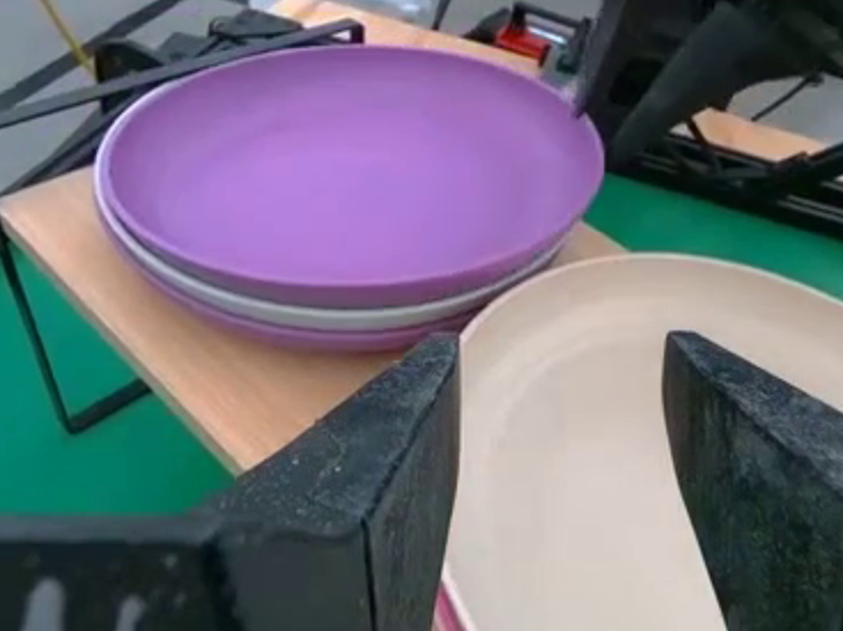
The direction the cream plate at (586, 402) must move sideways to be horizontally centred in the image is left.
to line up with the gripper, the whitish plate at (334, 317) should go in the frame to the right.
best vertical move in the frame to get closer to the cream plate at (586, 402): down
